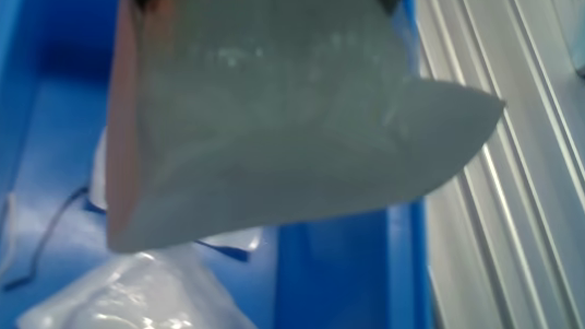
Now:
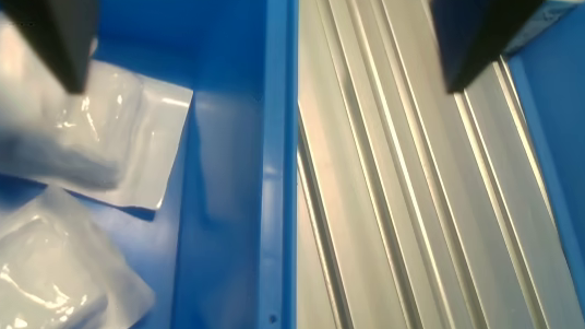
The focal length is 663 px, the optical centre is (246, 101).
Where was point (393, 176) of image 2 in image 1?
[488, 205]
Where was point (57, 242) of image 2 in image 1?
[167, 281]
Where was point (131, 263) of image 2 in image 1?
[237, 302]
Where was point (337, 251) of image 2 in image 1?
[437, 285]
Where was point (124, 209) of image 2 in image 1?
[221, 249]
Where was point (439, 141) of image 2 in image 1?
[532, 167]
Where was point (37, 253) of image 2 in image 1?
[149, 293]
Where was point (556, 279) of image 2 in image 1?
out of view
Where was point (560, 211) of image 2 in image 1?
out of view
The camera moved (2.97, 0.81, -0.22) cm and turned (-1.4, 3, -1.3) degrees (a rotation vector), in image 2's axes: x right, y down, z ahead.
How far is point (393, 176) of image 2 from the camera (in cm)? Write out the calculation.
In image 1: (488, 205)
Lens distortion: small
With the camera's turn undone = (488, 205) rotated by (1.4, -3, 1.3) degrees = (446, 192)
Shift in x = 446 - 393 = 53 px
Pixels from centre = 446 - 246 = 200 px
Depth = (focal length × move right - pixels from centre × move ahead) / shift = (663 × 2.97 - 200 × (-0.22)) / 53 = (1969.11 - (-44)) / 53 = 2013.11 / 53 = 38.0 cm
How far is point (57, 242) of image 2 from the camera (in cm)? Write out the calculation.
In image 1: (167, 281)
Lens distortion: small
With the camera's turn undone = (167, 281) rotated by (1.4, -3, 1.3) degrees = (128, 263)
Shift in x = 128 - 57 = 71 px
Pixels from centre = 128 - 246 = -118 px
Depth = (focal length × move right - pixels from centre × move ahead) / shift = (663 × 2.97 - (-118) × (-0.22)) / 71 = (1969.11 - 25.96) / 71 = 1943.15 / 71 = 27.4 cm
